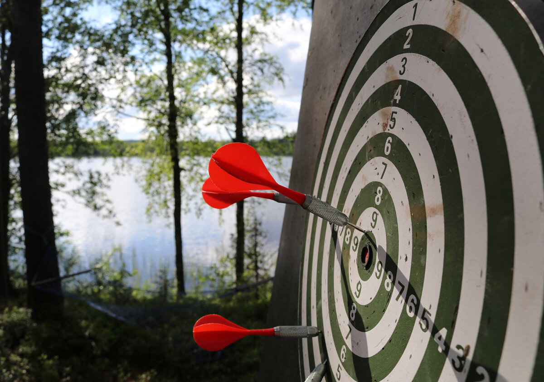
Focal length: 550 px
Between the metal dart shaft seen at (326,211) and point (507,227), which is further from where the shot was taken? Format: JSON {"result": "metal dart shaft seen at (326,211)"}
Is the red dart seen at (261,176) less than 20 cm away from where the picture was taken? Format: JSON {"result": false}
Is point (412,165) less than 50 cm away from where the picture was taken? Format: JSON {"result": true}
What's the z-distance of point (512,251) from the camera? (in cm) Format: JSON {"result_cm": 24.1}
